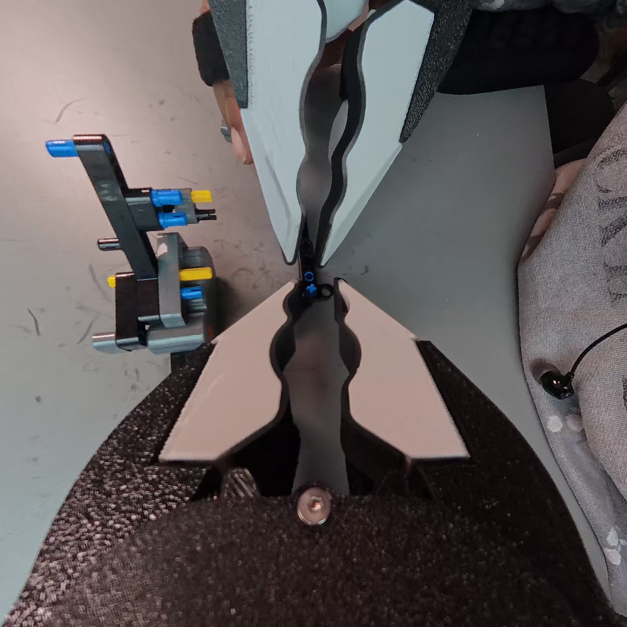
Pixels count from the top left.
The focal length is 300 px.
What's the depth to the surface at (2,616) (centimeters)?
~12.4 centimeters
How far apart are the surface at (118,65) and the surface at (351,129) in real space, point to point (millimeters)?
~172 millimeters
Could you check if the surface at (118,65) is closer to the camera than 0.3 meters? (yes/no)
Yes
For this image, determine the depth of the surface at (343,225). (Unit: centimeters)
~13.8 centimeters
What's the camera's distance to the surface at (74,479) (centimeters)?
~13.8 centimeters
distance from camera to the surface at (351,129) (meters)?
~0.122 meters
